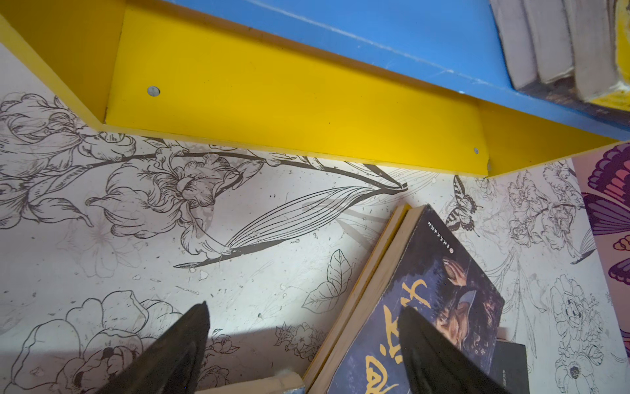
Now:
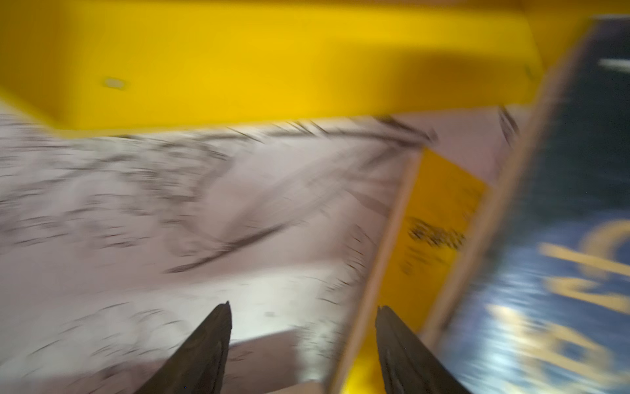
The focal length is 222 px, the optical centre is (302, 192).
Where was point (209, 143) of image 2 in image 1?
[225, 158]
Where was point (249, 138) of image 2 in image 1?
[260, 160]
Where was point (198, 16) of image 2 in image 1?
[234, 50]
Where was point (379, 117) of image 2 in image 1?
[367, 164]
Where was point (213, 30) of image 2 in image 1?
[246, 64]
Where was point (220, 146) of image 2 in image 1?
[235, 163]
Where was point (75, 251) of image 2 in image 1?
[91, 236]
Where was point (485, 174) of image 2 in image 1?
hidden
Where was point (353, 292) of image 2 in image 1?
[330, 304]
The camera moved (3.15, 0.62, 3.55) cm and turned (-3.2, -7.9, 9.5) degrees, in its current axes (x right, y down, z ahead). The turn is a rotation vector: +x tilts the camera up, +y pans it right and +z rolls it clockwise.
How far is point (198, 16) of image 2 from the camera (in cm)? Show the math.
Same point in image 1: (234, 50)
Lens distortion: small, but non-square pixels can throw off triangulation
Estimated depth ≈ 20.1 cm
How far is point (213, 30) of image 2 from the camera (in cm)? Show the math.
Same point in image 1: (246, 64)
Lens distortion: small, but non-square pixels can throw off triangulation
Estimated depth ≈ 20.1 cm
